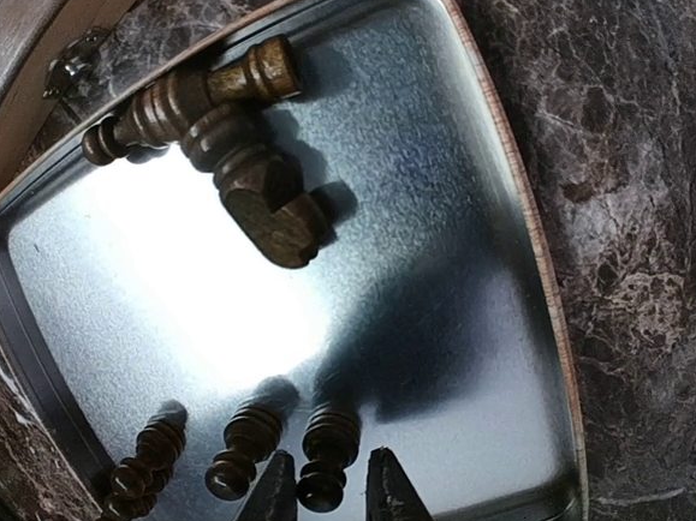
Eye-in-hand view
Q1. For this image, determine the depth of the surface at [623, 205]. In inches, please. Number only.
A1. 3.4

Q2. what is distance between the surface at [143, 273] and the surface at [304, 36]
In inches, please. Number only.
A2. 3.0

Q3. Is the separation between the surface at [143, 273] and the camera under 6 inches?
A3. Yes.

